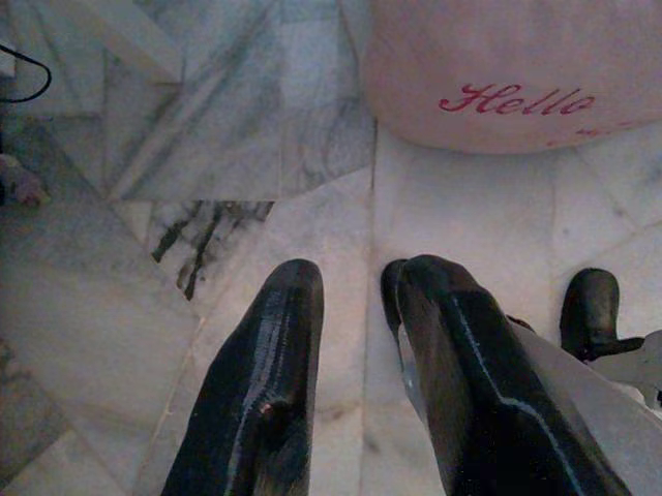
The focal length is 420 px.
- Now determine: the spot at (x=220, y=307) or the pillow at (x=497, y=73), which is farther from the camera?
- the spot at (x=220, y=307)
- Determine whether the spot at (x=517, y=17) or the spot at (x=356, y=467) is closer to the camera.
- the spot at (x=517, y=17)
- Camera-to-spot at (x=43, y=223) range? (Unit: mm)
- 698 millimetres
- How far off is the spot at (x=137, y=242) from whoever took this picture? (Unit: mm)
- 678 millimetres
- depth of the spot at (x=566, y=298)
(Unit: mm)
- 613 millimetres
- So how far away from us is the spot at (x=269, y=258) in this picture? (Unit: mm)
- 653 millimetres
